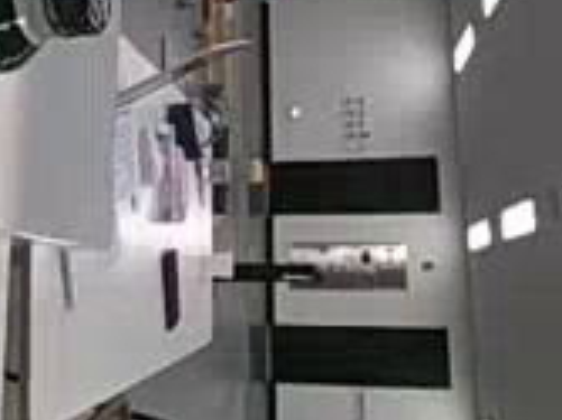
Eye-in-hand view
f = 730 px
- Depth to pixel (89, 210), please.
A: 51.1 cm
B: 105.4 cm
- A
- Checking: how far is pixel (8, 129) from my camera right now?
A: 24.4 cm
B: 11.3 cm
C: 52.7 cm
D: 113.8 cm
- C
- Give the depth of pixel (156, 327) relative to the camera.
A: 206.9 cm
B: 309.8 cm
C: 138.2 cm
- C
